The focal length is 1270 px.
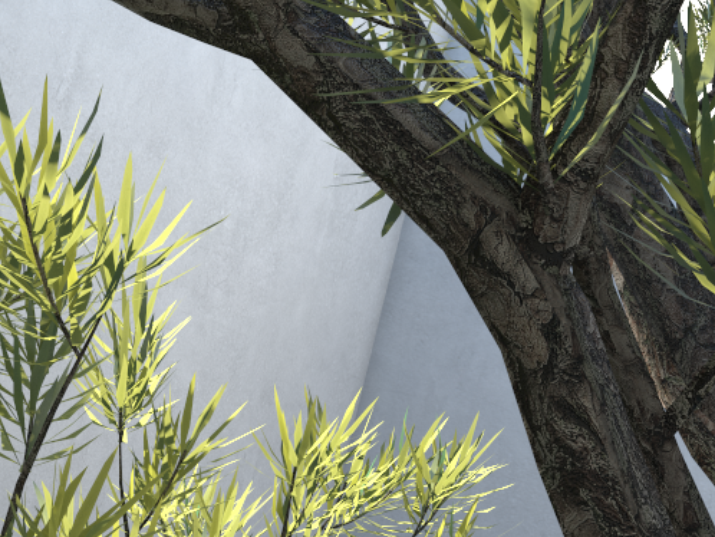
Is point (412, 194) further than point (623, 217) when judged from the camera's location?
No

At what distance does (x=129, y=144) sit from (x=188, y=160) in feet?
0.92

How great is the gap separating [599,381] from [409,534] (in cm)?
489

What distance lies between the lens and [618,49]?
0.21m

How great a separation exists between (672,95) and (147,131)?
291cm

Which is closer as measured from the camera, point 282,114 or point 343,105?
point 343,105

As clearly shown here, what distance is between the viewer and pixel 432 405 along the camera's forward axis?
199 inches

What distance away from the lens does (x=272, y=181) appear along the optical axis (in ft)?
14.9

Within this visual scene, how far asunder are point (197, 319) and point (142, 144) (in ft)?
2.20

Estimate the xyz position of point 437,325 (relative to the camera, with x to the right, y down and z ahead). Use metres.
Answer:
(0.32, 0.23, 5.11)

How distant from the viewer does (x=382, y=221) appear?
5.16m

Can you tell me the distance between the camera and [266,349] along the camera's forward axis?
466cm

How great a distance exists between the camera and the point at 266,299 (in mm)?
4616

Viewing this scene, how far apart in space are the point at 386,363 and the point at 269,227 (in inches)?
37.2

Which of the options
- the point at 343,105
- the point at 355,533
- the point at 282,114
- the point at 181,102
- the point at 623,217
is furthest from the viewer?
the point at 355,533

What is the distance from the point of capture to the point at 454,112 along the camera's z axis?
525cm

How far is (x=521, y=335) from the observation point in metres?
0.22

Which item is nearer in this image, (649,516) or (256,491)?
(649,516)

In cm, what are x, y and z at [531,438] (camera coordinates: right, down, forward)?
(3, 3, 22)

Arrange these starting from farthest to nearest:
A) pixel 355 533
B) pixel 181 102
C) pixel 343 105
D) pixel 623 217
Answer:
pixel 355 533 → pixel 181 102 → pixel 623 217 → pixel 343 105

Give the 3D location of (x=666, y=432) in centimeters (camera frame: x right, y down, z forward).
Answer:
(6, 3, 24)

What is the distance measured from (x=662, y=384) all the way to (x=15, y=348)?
1.05 ft

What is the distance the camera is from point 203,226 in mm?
4267
